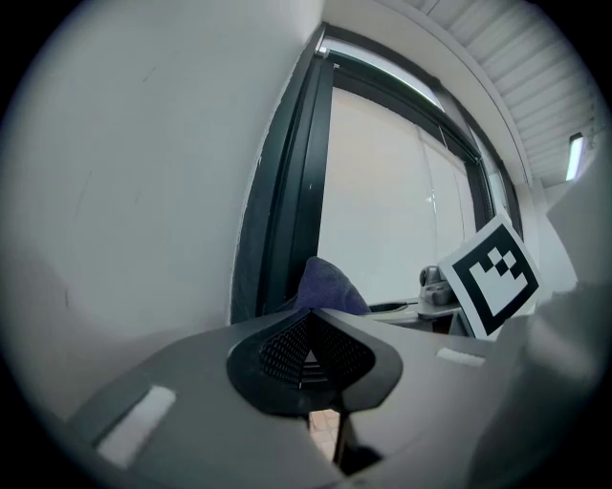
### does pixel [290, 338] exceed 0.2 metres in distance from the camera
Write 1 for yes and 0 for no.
0

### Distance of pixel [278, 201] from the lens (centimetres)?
About 17.9 centimetres from the camera.

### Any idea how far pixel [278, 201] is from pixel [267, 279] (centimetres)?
My estimate is 9.9 centimetres.

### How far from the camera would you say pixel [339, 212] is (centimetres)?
Around 28.9 centimetres.

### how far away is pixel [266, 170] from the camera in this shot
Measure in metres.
The depth is 0.172 metres.

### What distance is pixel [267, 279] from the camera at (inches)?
Somewhere near 6.6 inches.

